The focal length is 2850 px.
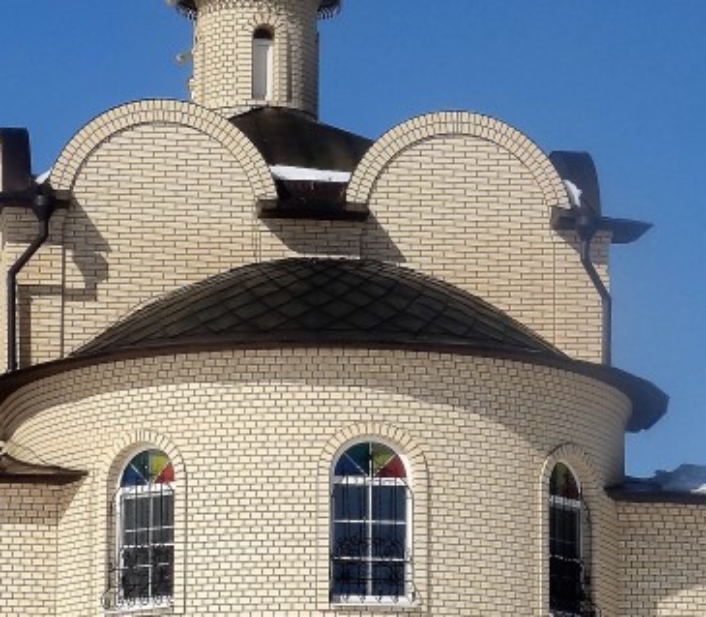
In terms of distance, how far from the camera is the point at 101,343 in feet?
74.3

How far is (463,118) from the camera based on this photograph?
81.2 feet

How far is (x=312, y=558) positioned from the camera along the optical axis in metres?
20.8

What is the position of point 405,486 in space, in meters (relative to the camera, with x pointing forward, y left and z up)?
(21.14, -0.39, -1.31)

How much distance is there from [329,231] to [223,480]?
394 centimetres

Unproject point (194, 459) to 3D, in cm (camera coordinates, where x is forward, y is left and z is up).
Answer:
(2110, 117, -111)

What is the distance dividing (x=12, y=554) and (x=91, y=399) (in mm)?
1331

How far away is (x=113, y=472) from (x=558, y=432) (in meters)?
3.41

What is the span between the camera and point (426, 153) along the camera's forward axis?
24583mm

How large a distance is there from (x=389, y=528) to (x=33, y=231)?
463 cm

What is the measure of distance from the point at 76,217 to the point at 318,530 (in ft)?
14.4

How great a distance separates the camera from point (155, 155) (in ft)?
79.2

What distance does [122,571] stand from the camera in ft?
69.9

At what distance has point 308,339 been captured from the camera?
69.2 feet

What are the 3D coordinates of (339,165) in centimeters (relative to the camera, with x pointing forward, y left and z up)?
(2605, 12, 131)

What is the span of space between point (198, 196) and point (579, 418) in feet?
13.3

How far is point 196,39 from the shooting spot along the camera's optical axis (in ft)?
91.2

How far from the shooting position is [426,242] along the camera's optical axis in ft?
80.2
